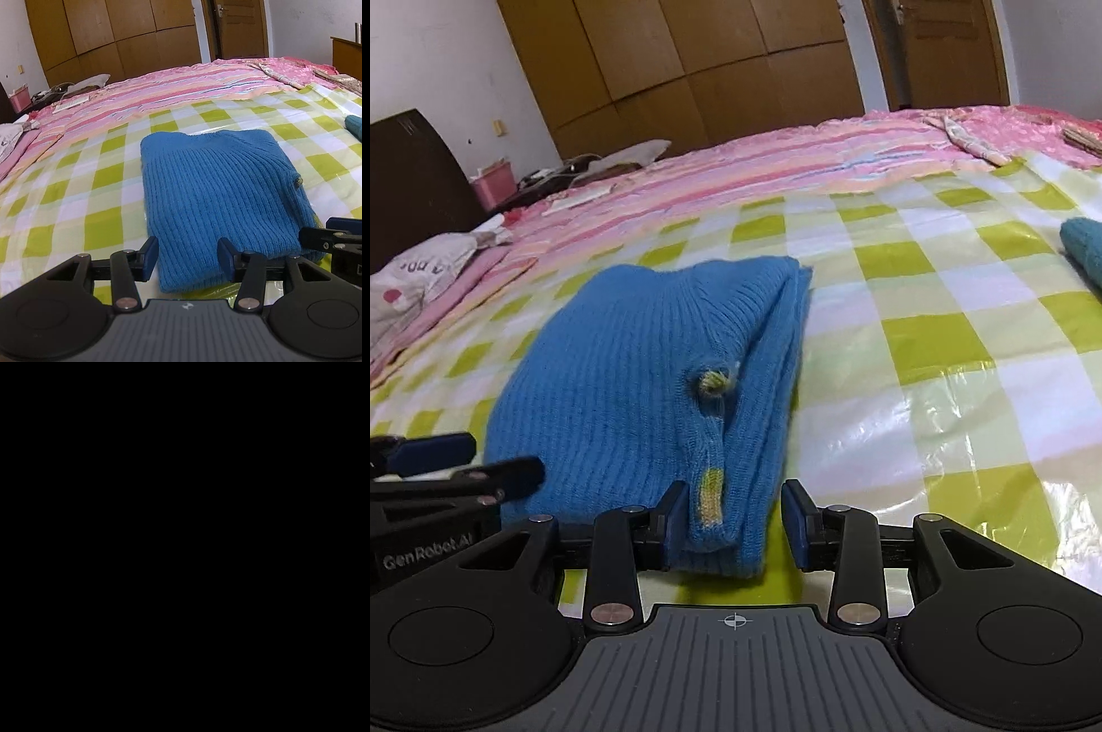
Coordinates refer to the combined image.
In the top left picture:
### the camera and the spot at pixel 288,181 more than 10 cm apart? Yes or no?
Yes.

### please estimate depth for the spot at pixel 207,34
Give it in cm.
The spot at pixel 207,34 sits about 217.7 cm away.

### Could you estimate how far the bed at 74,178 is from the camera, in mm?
The depth is 351 mm.

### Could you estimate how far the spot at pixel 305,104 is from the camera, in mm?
Roughly 430 mm.

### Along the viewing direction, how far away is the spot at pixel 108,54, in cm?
175.5 cm, roughly.

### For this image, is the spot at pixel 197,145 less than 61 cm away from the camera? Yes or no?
Yes.

